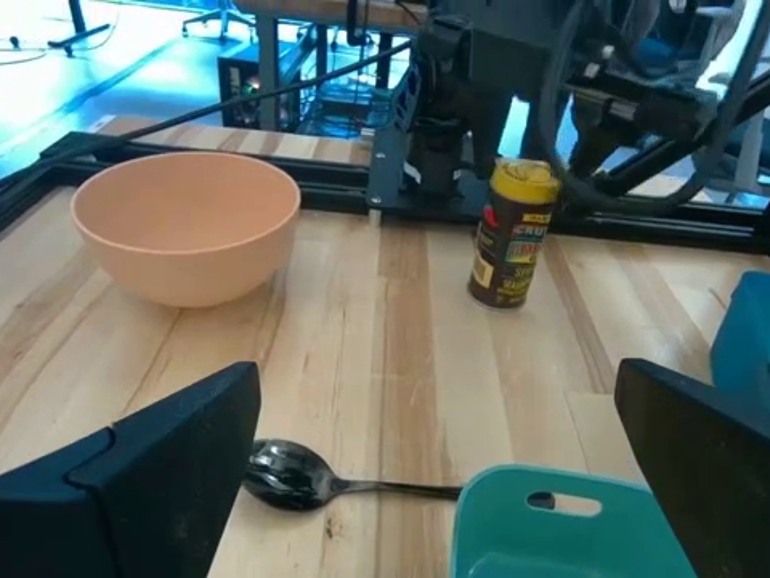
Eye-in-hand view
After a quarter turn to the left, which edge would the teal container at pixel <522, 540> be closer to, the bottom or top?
top
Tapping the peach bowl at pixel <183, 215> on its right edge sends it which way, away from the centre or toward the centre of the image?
away from the centre
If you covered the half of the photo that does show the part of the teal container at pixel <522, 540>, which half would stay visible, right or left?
left
